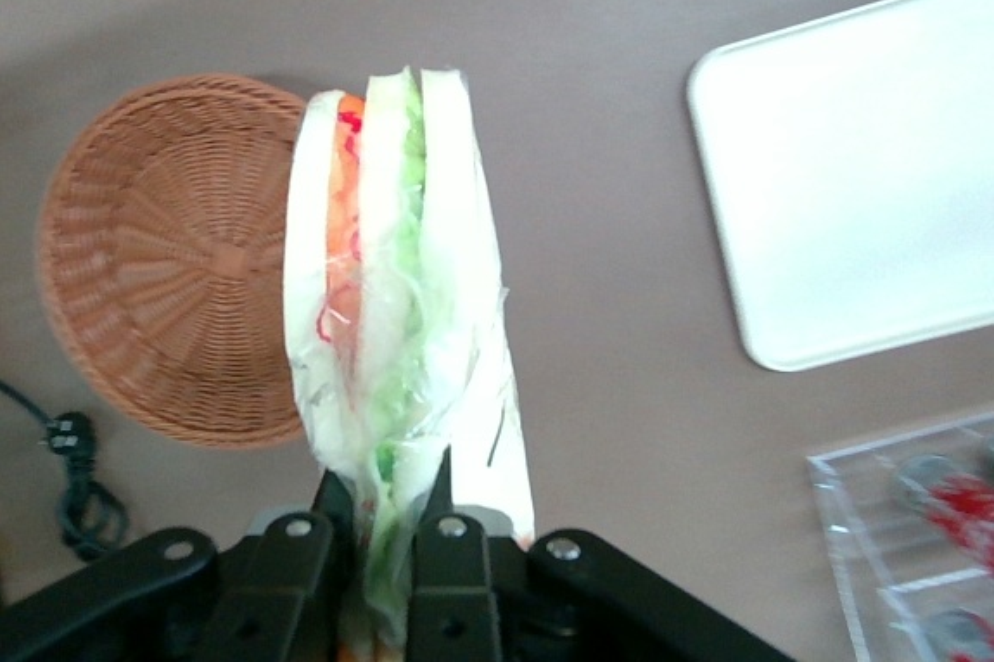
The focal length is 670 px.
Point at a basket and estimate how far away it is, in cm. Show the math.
Location: (166, 203)
Edges: (168, 434), (172, 79)
Apparent span = √((172 − 168)² + (434 − 79)²) = 355 px
Real span ≈ 27.9 cm
Depth = focal length × real span ÷ apparent span = 670 × 27.9 ÷ 355 = 52.7 cm
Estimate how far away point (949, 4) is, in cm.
49.7
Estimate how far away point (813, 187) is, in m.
0.523
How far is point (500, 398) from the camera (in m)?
0.152
